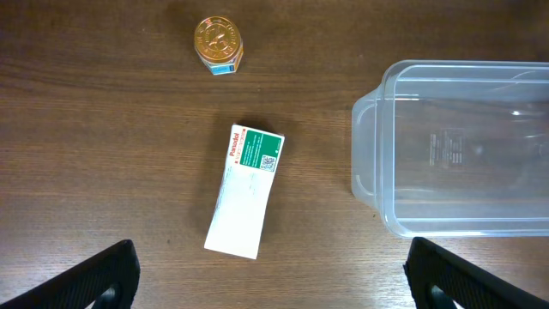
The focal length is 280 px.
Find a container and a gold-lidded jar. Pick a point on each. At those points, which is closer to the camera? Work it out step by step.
Container: at (450, 164), depth ≈ 31.1 cm
Gold-lidded jar: at (218, 39), depth ≈ 23.9 cm
Compare the depths: 23.9 < 31.1
Answer: gold-lidded jar
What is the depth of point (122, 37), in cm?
28.3
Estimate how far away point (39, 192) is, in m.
0.276
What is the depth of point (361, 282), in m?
0.304
